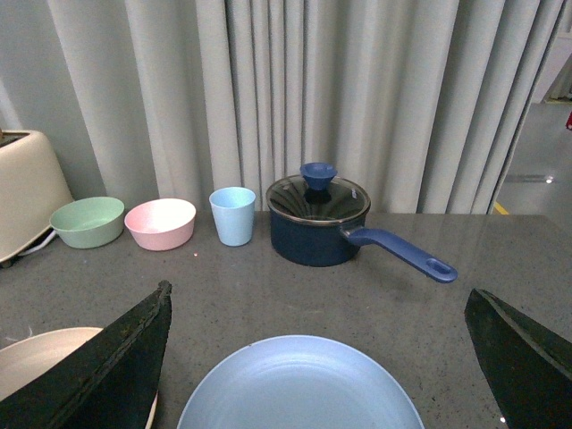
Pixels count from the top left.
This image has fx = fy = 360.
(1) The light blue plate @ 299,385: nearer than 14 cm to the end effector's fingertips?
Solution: no
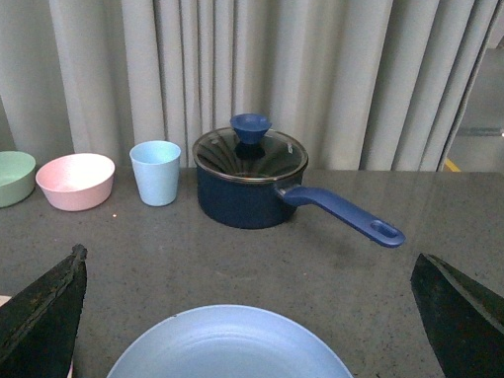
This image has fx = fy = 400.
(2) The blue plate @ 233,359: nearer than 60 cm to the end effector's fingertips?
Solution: yes
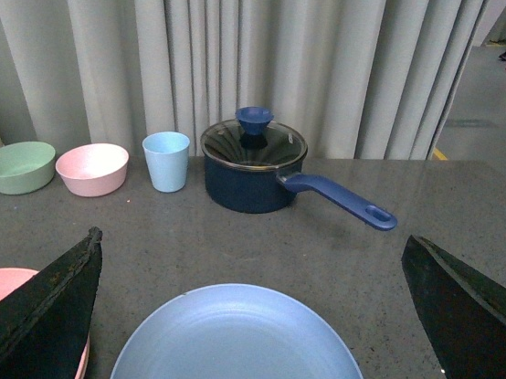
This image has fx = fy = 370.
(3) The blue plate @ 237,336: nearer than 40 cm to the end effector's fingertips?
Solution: yes
